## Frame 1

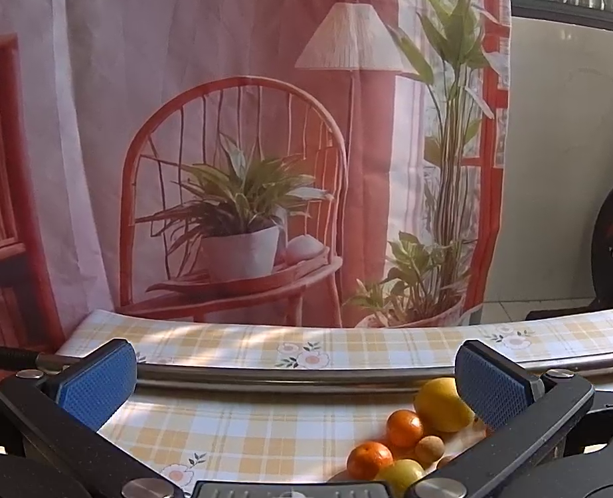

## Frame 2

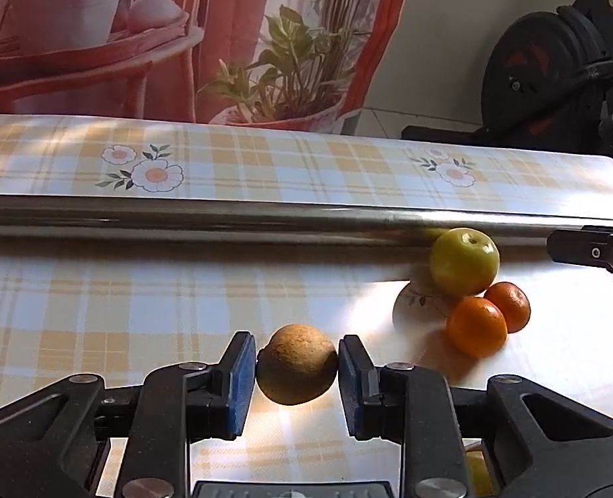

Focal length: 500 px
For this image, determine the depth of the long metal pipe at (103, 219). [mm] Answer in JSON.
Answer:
{"result_mm": 278}
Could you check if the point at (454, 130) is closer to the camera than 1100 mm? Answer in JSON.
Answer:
{"result": false}
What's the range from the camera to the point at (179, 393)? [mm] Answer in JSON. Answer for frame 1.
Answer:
{"result_mm": 519}
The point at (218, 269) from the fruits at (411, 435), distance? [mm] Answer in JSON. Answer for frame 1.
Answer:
{"result_mm": 474}
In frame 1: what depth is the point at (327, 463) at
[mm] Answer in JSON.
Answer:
{"result_mm": 428}
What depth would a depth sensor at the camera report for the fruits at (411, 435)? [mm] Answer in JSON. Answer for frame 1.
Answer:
{"result_mm": 428}
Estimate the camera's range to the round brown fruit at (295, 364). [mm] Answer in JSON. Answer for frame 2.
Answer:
{"result_mm": 141}
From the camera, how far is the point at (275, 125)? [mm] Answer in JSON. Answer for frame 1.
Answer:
{"result_mm": 782}
